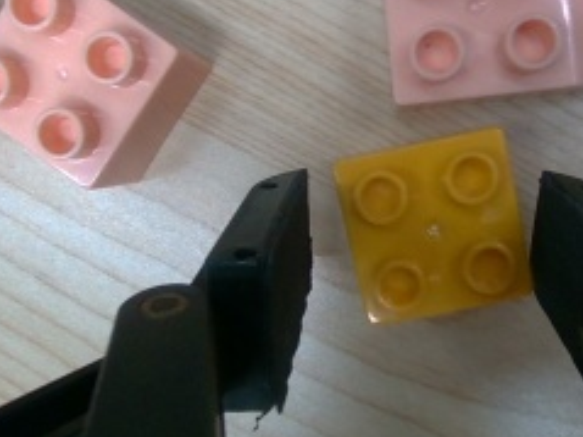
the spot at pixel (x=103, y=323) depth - 13.0 cm
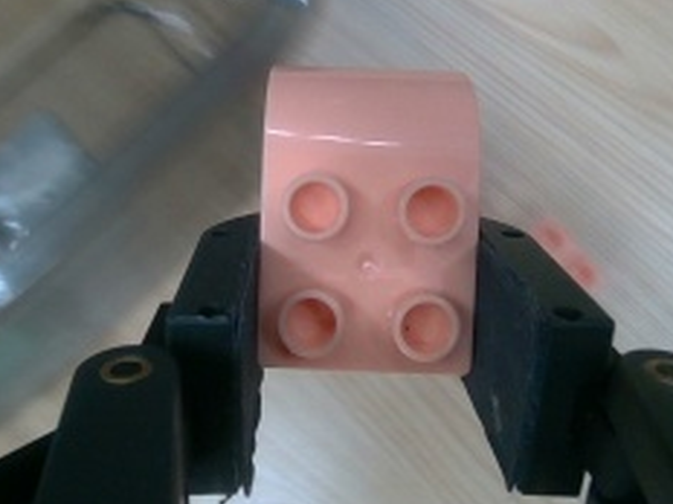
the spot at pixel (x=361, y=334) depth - 10.5 cm
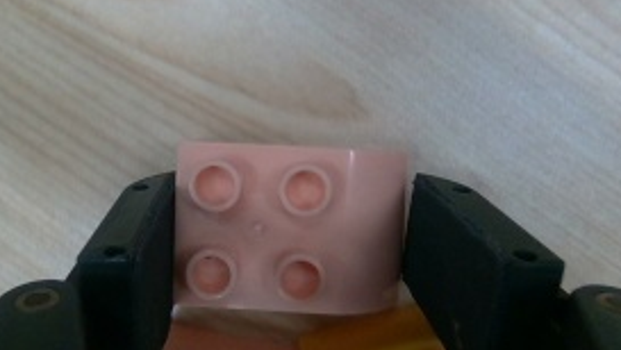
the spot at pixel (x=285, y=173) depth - 8.6 cm
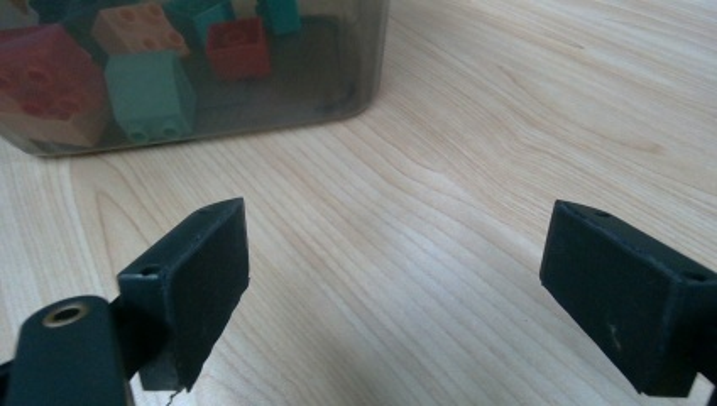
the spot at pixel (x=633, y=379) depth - 6.8 cm
